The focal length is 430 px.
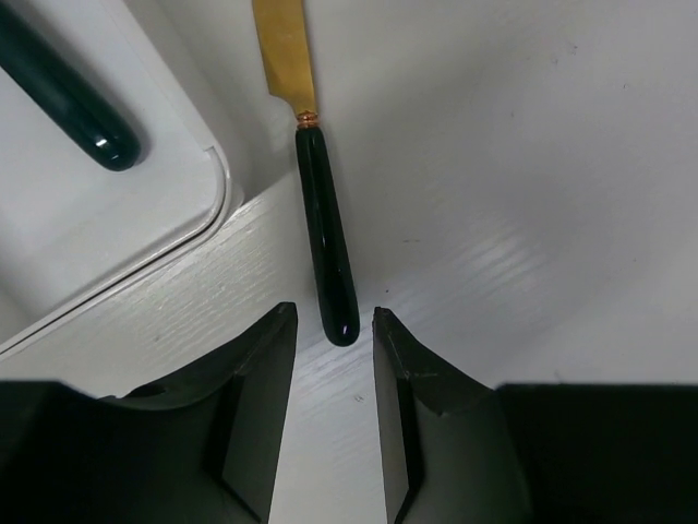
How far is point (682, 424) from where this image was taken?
0.032m

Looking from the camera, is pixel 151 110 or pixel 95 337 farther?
pixel 95 337

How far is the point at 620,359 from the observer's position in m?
0.183

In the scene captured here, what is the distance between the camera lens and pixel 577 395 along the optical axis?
3.4 centimetres

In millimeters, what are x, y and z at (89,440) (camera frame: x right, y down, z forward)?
(-25, 17, 41)

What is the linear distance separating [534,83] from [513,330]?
9.4cm

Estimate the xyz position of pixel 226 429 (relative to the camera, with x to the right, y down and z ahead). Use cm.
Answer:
(-2.1, 2.8, 7.3)

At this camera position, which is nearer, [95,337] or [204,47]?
[204,47]

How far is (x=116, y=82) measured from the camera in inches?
5.30

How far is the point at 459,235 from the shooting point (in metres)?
0.162

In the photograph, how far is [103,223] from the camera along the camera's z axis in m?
0.148

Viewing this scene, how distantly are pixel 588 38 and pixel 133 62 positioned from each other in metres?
0.149

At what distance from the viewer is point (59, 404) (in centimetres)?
3.7

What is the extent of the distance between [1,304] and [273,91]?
0.393ft

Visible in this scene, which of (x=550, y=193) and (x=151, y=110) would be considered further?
(x=550, y=193)

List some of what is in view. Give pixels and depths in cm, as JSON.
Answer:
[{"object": "tray", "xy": [165, 209], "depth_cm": 14.8}]

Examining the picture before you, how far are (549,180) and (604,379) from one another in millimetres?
94

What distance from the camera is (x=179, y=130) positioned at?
0.458ft
